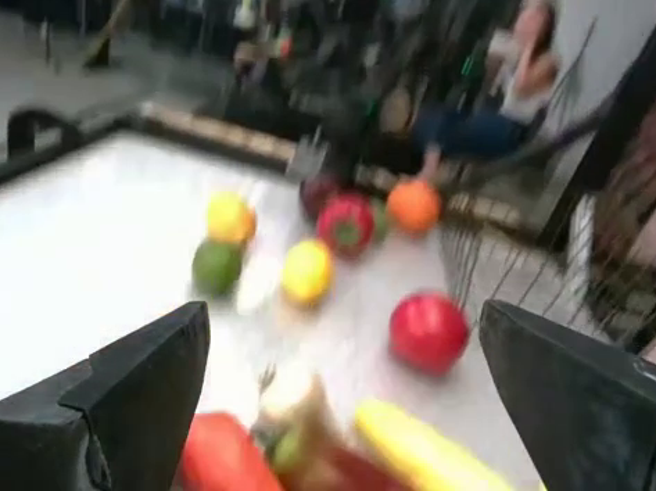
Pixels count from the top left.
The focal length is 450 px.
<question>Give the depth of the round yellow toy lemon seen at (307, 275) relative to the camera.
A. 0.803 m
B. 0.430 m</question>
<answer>B. 0.430 m</answer>
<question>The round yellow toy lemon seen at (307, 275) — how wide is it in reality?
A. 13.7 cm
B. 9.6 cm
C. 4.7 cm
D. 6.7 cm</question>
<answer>C. 4.7 cm</answer>
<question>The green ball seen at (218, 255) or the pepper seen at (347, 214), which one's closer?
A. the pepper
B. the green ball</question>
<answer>B. the green ball</answer>
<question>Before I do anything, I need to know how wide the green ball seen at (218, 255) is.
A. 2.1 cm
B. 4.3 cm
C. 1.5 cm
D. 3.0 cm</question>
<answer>B. 4.3 cm</answer>
